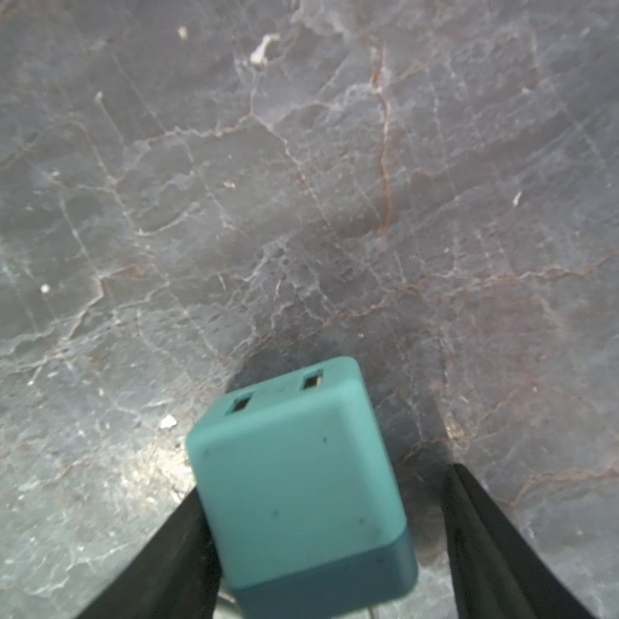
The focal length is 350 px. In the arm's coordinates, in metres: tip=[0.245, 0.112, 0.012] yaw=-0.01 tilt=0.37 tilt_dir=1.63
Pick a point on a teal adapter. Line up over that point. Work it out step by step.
Teal adapter: at (299, 497)
Where the gripper would land: (333, 497)
Error right in the picture ≈ -0.006 m
Error up in the picture ≈ 0.014 m
Picture right, in the arm's axes = (cos(yaw), sin(yaw)) = (cos(-0.01), sin(-0.01)) = (1.000, -0.010)
Picture up, in the arm's axes = (-sin(yaw), cos(yaw)) = (0.010, 1.000)
Move = error right · picture right + error up · picture up = -0.006 · (1.000, -0.010) + 0.014 · (0.010, 1.000) = (-0.006, 0.014) m
New position = tip + move = (0.245, 0.112) + (-0.006, 0.014) = (0.239, 0.126) m
Length of the move = √((-0.006)² + 0.014²) = 0.015 m
Lined up before moving (within 0.02 m)? 0.015 < 0.02, so yes
